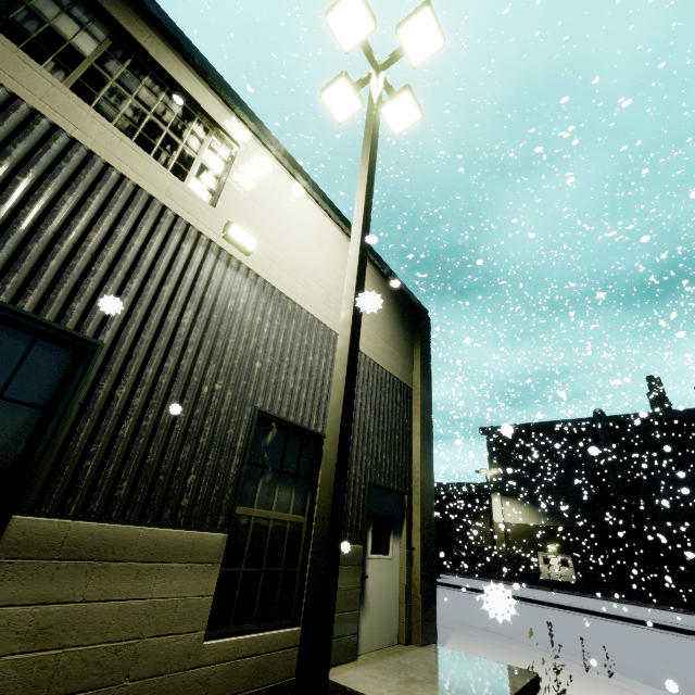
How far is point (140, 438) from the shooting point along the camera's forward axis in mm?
3525

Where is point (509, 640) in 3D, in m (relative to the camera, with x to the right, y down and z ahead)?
(3.93, 7.09, 8.41)

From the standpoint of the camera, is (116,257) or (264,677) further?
(264,677)

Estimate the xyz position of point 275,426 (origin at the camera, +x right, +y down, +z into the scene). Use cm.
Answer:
(-107, 116, 514)

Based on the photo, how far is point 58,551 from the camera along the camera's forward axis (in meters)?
2.85

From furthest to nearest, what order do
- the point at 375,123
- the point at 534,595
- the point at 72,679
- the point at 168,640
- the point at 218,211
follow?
the point at 534,595, the point at 375,123, the point at 218,211, the point at 168,640, the point at 72,679

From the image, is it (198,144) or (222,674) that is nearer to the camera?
(222,674)

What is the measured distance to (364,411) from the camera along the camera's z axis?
22.3 ft

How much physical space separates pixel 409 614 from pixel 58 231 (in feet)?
26.1

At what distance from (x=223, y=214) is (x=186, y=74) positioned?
213 centimetres

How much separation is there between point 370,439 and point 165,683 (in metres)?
4.35

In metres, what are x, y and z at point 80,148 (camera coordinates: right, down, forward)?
(-2.83, -2.11, 3.68)

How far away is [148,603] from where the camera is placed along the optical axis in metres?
3.26

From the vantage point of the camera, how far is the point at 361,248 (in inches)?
171

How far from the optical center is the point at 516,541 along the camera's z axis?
37438mm

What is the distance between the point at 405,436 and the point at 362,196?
5254 mm

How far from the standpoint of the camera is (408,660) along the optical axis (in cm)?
545

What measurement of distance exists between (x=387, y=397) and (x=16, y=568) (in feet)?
19.8

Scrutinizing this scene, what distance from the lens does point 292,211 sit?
21.0ft

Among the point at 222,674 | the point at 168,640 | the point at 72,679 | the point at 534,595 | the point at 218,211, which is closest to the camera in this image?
the point at 72,679

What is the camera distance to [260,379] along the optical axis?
16.1ft

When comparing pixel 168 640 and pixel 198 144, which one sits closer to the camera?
pixel 168 640

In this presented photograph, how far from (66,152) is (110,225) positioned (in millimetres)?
775
